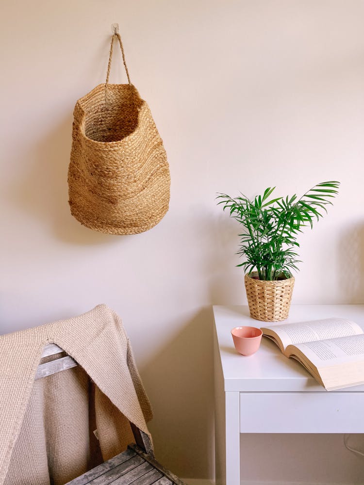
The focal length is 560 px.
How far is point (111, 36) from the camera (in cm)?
162.0
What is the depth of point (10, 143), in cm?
167.8
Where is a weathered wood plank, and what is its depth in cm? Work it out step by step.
Pixel: (55, 366)
Opposite edges: (35, 374), (74, 360)
Size in pixels = sqrt((74 - 35)^2 + (374 - 360)^2) = 41 px
Real size: about 9.4 cm
Depth = focal length * real size / size in pixels = 560 * 9.4 / 41 = 128.4 cm
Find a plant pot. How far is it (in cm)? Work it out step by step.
Pixel: (269, 298)
Opposite edges: (245, 286), (289, 308)
Size in pixels = sqrt((289 - 245)^2 + (308 - 286)^2) = 49 px
Real size: about 13.1 cm
Depth = focal length * real size / size in pixels = 560 * 13.1 / 49 = 149.7 cm
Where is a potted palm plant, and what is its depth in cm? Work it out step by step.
Pixel: (274, 243)
Opposite edges: (256, 317), (287, 196)
Size in pixels = sqrt((287 - 256)^2 + (317 - 196)^2) = 125 px
Real size: about 34.1 cm
Depth = focal length * real size / size in pixels = 560 * 34.1 / 125 = 152.8 cm
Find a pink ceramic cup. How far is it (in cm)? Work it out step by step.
Pixel: (246, 339)
Opposite edges: (235, 327), (256, 350)
Size in pixels = sqrt((256 - 235)^2 + (350 - 327)^2) = 31 px
Real size: about 7.4 cm
Depth = focal length * real size / size in pixels = 560 * 7.4 / 31 = 133.7 cm
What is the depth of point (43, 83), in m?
1.65
